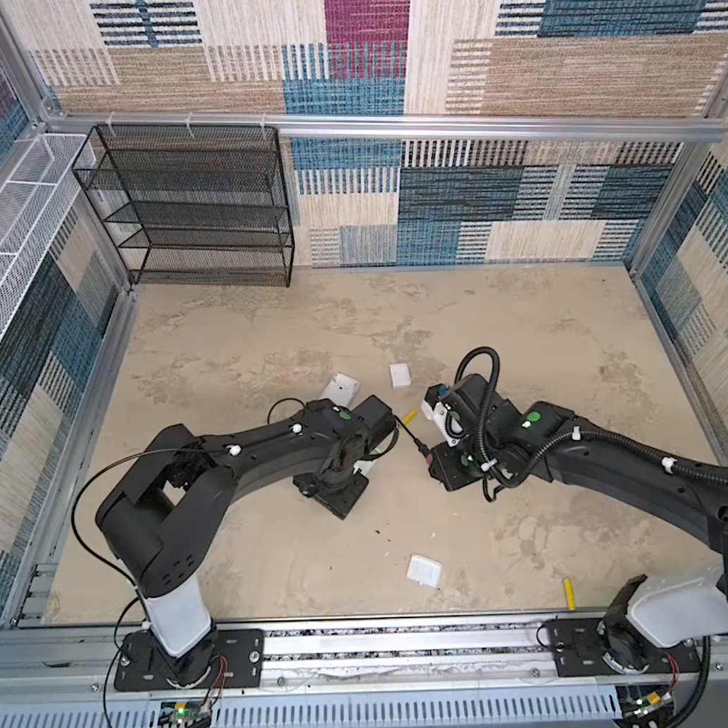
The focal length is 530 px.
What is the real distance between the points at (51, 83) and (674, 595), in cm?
116.6
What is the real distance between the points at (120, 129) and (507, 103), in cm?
69.3
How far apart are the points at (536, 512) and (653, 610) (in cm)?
27.7
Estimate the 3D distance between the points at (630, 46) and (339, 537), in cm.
93.9
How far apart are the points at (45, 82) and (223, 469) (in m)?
0.81
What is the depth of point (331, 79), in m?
0.92
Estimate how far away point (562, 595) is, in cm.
80.2
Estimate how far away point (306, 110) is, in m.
0.97
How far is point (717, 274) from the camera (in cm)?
100.0
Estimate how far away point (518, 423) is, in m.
0.63
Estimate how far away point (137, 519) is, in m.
0.48
